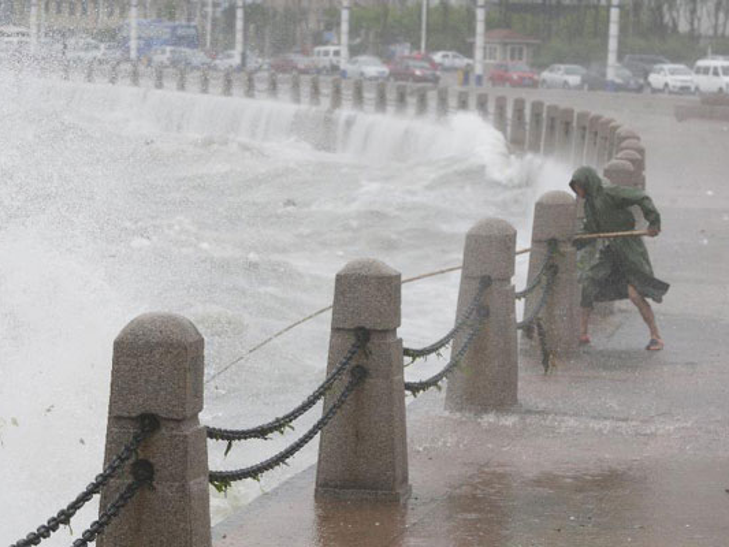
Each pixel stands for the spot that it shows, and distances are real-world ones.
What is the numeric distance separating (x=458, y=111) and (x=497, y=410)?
3435 cm

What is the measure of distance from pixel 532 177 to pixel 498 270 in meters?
24.1

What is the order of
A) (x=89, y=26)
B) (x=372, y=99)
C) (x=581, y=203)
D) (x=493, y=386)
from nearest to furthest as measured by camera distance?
(x=493, y=386), (x=581, y=203), (x=372, y=99), (x=89, y=26)

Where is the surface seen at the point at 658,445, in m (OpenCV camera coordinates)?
(1.62, 0.95, 8.80)

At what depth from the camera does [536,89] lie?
65753mm

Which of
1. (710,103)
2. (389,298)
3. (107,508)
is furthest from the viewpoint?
(710,103)

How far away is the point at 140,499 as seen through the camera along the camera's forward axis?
5.56m

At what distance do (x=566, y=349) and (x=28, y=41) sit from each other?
52821 mm

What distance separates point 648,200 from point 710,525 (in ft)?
14.9

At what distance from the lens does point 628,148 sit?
722 inches

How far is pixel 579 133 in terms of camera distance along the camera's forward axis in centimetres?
3008

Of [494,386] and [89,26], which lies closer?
[494,386]

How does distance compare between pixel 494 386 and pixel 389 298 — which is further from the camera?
pixel 494 386

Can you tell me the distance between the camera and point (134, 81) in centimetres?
6668

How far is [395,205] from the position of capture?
105 feet

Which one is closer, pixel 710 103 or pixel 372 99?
pixel 710 103

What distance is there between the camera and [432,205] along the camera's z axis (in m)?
32.0

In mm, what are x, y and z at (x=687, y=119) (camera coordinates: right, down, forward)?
(8516, -4059, 42097)

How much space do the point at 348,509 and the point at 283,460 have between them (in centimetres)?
84

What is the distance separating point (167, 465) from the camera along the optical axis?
18.0ft

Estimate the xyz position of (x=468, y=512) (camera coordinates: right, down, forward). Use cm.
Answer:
(48, 111, 741)

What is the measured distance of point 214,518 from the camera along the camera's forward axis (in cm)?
881

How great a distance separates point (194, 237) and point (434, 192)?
8737mm
